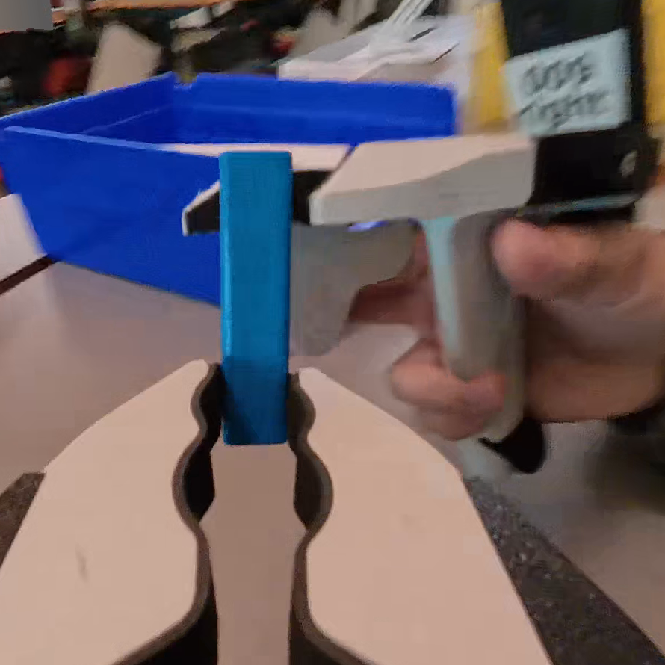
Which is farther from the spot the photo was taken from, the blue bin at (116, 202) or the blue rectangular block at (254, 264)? The blue bin sits farther back.
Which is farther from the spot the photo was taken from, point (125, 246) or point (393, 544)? Point (125, 246) sits farther back.
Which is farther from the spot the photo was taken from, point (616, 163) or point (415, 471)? Point (616, 163) sits farther back.
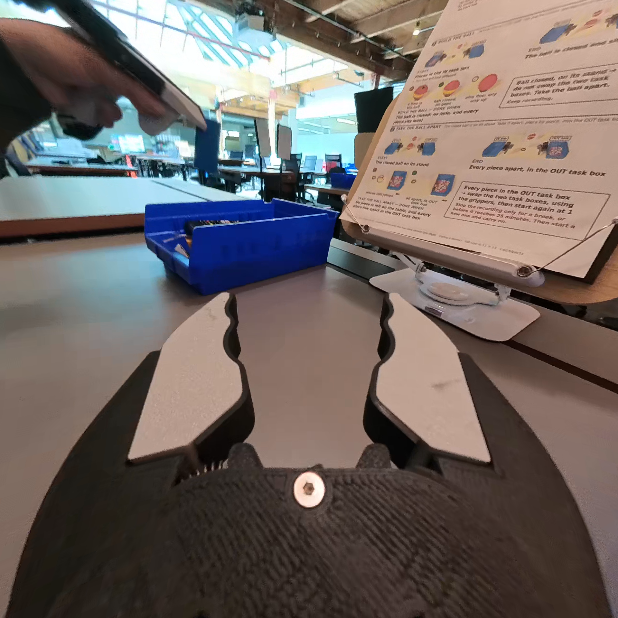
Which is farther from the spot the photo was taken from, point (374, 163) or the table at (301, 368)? Point (374, 163) sits farther back.
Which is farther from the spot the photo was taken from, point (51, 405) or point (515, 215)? Point (515, 215) sits farther back.
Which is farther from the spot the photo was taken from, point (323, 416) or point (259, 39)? Point (259, 39) sits farther back.
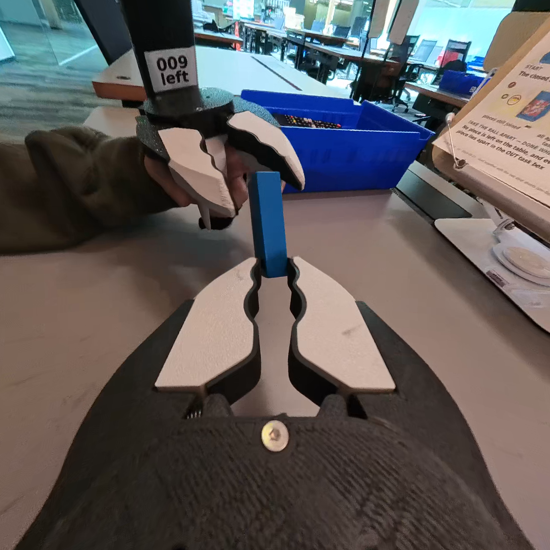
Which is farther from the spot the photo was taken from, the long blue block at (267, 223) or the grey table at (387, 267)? The grey table sits farther back.
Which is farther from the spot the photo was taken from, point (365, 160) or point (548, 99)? Point (365, 160) sits farther back.
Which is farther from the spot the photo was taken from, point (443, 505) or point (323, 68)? Point (323, 68) sits farther back.
